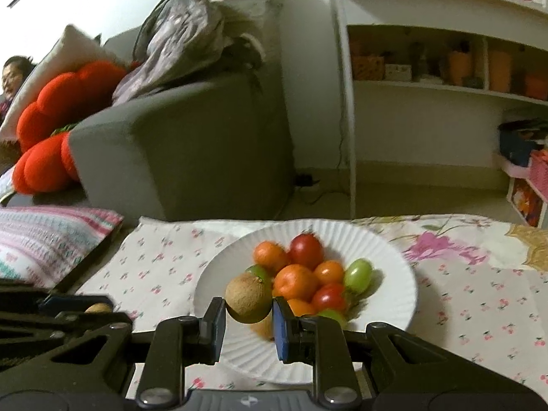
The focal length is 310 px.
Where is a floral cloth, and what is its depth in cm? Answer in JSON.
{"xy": [500, 303], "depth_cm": 25.3}
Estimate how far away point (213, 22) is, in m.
0.60
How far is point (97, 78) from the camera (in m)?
0.66
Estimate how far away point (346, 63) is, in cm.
67.6
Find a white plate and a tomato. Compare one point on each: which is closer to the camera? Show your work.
White plate: pixel (246, 353), depth ≈ 24.3 cm
Tomato: pixel (305, 252), depth ≈ 31.5 cm
Comparison: 24.3 < 31.5
Answer: white plate
